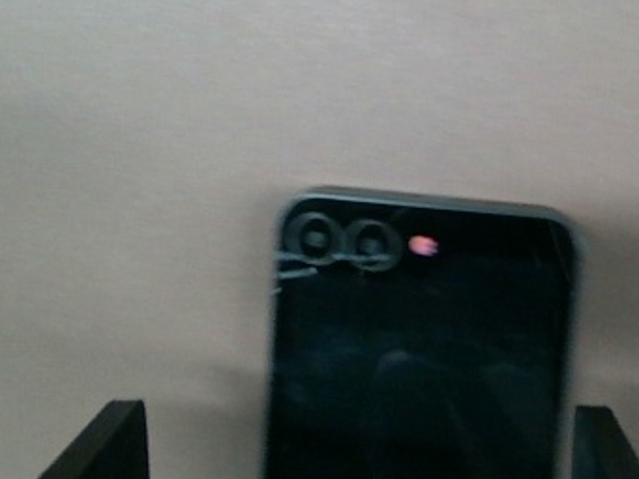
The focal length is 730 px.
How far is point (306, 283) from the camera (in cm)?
17.2
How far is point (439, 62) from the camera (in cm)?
17.6
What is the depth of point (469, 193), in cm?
17.8
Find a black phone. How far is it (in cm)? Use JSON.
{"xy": [424, 307], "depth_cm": 17.0}
